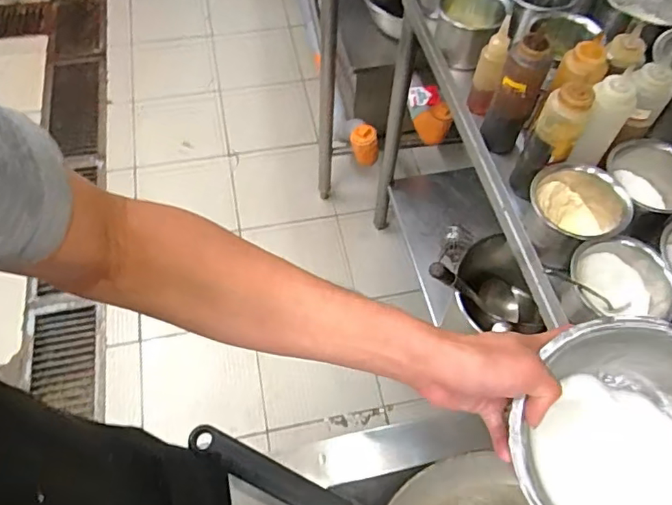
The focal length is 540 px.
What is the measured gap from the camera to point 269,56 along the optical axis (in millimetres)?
1878

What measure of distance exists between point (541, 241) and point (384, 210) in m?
0.90

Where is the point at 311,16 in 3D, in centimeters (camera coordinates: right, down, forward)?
(-8.8, -82.8, 189.4)

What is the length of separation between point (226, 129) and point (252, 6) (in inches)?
23.62

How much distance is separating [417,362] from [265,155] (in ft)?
4.46

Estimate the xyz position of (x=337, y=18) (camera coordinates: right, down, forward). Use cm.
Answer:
(0.3, -76.8, 177.1)

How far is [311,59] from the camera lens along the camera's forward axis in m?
1.79

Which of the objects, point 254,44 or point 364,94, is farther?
point 254,44

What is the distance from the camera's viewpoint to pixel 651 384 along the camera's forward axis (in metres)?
0.41

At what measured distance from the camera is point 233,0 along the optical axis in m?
2.02

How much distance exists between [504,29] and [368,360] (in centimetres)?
55.3

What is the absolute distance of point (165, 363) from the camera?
4.426 feet

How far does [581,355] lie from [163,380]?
1.14m

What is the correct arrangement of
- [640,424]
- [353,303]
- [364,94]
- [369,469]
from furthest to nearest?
[364,94] → [369,469] → [640,424] → [353,303]

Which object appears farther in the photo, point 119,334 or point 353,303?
point 119,334

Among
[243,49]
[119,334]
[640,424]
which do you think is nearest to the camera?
[640,424]

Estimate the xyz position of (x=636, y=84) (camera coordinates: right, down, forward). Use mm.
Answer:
(352, -197, 628)

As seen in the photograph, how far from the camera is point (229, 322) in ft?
1.18

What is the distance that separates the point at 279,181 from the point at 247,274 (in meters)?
1.29

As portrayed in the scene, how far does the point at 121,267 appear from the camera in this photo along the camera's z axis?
335 millimetres

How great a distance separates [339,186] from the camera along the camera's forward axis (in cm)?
160.5

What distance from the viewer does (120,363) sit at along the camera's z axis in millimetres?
1331

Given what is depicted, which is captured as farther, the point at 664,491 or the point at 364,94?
the point at 364,94
